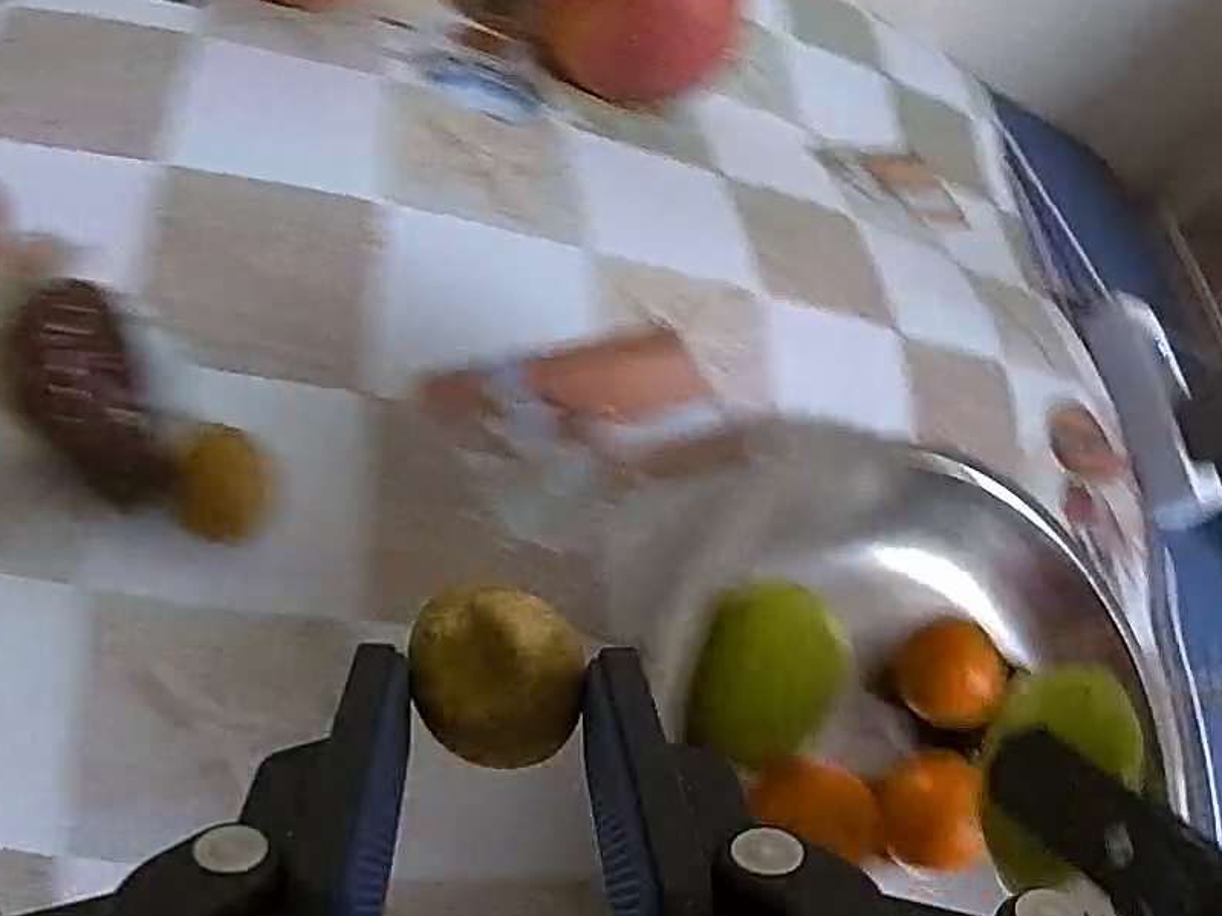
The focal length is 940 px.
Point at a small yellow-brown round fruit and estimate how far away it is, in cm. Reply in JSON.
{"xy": [497, 662], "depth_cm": 11.5}
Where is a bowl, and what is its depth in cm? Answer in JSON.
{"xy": [897, 532], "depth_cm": 28.3}
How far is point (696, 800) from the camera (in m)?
0.09
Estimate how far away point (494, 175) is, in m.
0.29
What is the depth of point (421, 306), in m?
0.26
